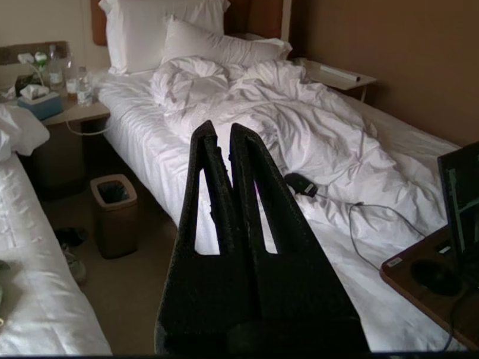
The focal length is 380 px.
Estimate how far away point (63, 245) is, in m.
1.704
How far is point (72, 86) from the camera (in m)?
1.933
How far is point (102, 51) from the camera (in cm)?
215.5
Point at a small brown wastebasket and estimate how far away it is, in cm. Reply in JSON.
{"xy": [114, 213], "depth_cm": 163.1}
